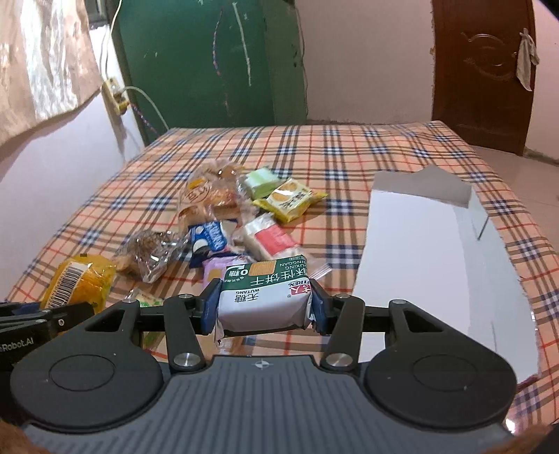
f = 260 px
the yellow packet near (290, 199) vs the green board near (203, 59) nearer camera: yellow packet
distance from camera to the blue cookie pack near (210, 238) (cm): 29.9
closer to camera (the green-and-white biscuit pack near (266, 297) vs the plaid tablecloth near (349, 147)): green-and-white biscuit pack
distant one of pixel (301, 101), pixel (448, 212): pixel (301, 101)
3D dist the white open box near (419, 244) to the blue cookie pack near (210, 238) (cm): 25.5
pixel (216, 72) depth (cm): 75.7
the white open box near (419, 244) depth estimate (cm): 27.5
camera-to-pixel (175, 198) distance (cm): 42.5
